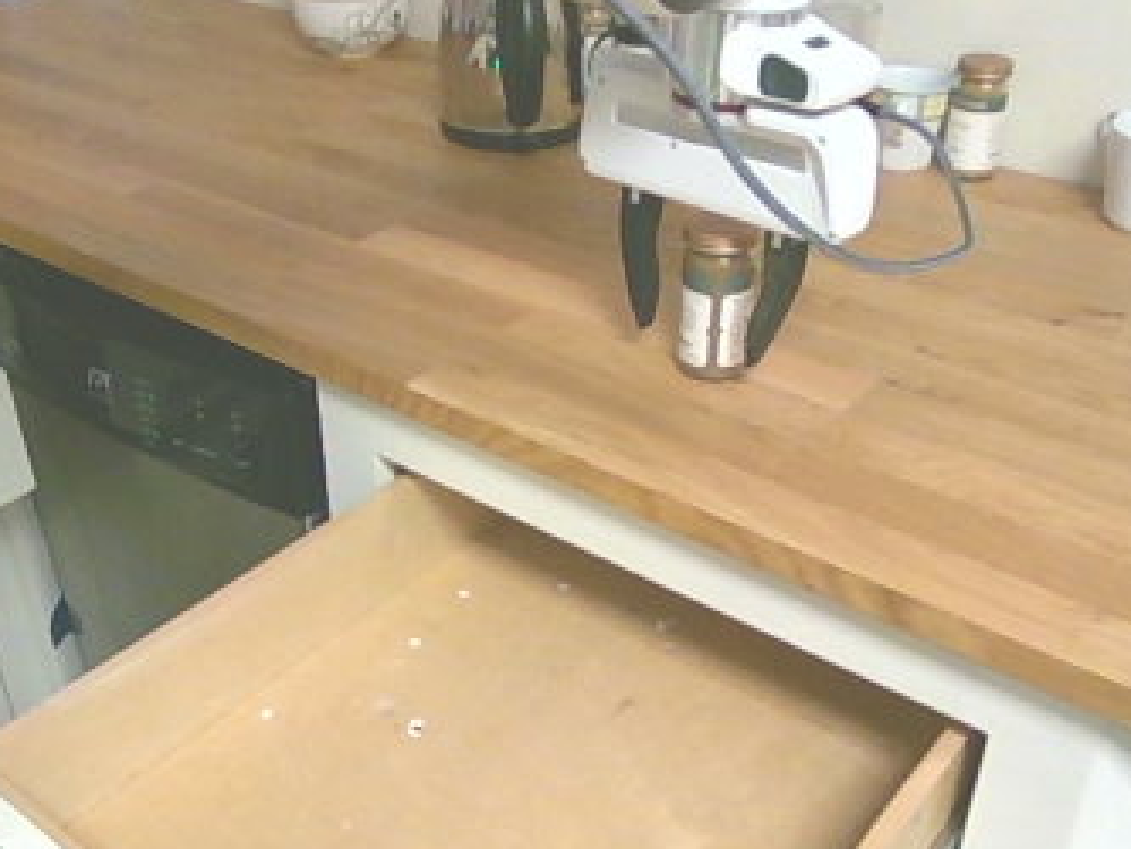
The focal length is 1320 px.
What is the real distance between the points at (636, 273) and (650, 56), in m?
0.140
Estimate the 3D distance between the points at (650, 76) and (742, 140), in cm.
7.3
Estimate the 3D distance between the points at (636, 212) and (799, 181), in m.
0.131
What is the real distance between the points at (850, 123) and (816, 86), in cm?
3.4
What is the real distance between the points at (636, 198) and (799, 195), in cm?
12.7
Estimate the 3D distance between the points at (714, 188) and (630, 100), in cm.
8.1
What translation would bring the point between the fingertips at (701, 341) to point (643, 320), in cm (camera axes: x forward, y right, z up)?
1.5, -3.6, 1.5
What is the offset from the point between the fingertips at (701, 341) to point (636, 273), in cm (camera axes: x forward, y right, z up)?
0.5, -4.2, 4.5
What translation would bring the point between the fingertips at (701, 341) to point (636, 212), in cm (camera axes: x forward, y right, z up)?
-1.4, -4.4, 8.3
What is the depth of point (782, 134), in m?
0.754
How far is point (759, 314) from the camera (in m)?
0.820
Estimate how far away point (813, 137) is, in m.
0.736
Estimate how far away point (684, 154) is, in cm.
80.7
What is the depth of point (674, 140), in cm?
80.9
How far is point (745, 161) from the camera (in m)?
0.778
